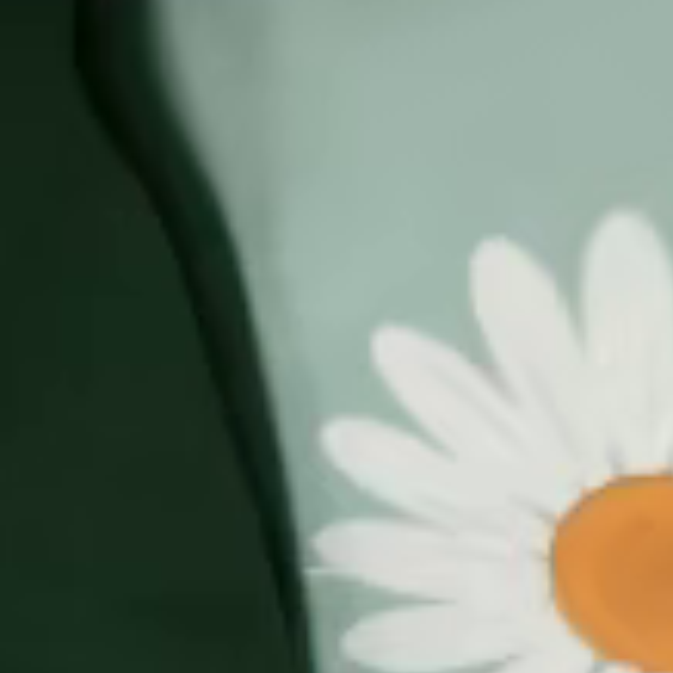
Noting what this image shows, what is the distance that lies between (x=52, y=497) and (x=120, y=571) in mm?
20

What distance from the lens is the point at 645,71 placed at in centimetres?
20.8

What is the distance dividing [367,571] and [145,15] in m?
0.10

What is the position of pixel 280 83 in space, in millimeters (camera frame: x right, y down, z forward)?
(-9, -38, 224)

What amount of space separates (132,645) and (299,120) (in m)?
0.11

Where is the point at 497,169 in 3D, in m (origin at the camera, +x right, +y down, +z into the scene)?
(0.023, -0.024, 0.219)

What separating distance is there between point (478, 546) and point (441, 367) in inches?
1.30

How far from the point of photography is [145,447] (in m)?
0.26

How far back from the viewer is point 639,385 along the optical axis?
224 mm

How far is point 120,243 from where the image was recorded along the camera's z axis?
241 millimetres

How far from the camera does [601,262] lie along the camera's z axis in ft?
0.72

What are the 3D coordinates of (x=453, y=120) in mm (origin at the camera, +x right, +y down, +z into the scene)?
(17, -31, 219)

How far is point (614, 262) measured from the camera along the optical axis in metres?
0.22

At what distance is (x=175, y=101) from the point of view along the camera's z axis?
23.1 cm

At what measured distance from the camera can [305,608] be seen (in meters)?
0.26

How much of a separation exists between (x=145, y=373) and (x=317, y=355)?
0.03 m

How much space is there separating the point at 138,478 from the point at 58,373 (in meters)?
0.02

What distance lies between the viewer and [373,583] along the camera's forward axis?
25.3 cm
